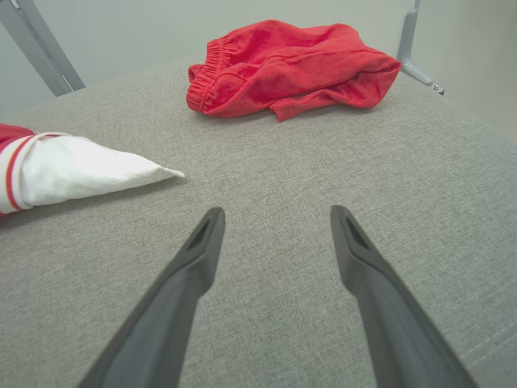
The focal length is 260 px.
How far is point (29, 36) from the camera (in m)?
0.49
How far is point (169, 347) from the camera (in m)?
0.06
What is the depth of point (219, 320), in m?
0.15
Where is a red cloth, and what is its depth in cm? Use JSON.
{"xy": [283, 68], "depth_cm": 22.9}
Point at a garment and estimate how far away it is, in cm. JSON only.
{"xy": [2, 168], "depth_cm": 18.1}
